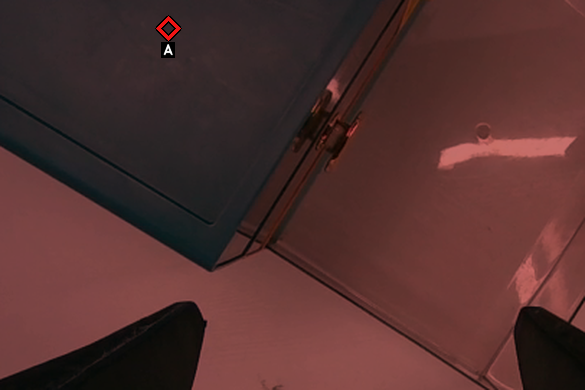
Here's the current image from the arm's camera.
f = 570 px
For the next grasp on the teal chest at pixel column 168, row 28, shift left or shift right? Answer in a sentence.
For alignment with the teal chest at pixel column 168, row 28, the direction of travel is left.
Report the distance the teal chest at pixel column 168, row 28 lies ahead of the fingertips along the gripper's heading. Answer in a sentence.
Ignoring sideways offset, the teal chest at pixel column 168, row 28 is ahead of the fingertips along the approach axis by 101 millimetres.
